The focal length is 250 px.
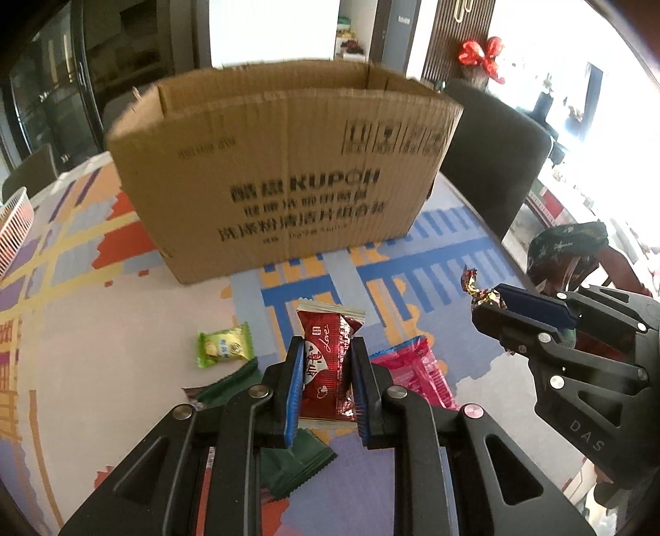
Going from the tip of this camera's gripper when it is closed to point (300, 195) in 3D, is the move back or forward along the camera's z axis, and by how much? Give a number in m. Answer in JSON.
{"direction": "forward", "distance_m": 0.034}

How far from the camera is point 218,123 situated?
101 millimetres

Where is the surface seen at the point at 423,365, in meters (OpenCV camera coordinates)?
(0.070, 0.062, 0.169)

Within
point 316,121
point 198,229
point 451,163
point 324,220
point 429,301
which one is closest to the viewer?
point 316,121

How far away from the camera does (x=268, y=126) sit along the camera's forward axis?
11.4 cm

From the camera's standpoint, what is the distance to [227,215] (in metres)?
0.16

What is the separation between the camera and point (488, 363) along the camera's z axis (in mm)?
188

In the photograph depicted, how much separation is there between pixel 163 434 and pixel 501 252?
35.1 centimetres

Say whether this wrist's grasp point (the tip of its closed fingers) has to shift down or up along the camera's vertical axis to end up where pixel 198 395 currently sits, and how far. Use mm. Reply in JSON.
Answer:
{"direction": "down", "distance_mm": 41}

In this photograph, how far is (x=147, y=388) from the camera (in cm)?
15.3

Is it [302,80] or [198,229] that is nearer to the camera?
[198,229]

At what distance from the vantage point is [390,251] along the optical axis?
0.25 meters

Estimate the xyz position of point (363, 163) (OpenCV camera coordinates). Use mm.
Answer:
(24, -78, 155)

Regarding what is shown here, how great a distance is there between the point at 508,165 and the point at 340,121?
599mm

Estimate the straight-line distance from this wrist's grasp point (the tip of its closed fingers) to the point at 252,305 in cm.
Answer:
9.7

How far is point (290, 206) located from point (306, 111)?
0.233 ft

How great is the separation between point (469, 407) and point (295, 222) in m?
0.16

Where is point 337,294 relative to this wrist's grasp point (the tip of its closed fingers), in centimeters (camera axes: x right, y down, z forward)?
(0.9, -2.3, 8.6)

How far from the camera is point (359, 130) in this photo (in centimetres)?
13.2

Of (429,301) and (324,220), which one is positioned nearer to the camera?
(324,220)

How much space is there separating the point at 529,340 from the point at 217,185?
19.0 centimetres

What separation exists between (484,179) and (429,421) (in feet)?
2.25

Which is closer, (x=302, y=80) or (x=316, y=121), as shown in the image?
(x=316, y=121)

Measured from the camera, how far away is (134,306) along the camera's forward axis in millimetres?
189

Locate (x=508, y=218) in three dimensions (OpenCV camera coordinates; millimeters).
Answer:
(464, -159, 513)

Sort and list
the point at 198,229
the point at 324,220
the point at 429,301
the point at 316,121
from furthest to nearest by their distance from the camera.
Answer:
the point at 429,301 → the point at 324,220 → the point at 198,229 → the point at 316,121

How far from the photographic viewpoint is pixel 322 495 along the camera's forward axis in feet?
0.42
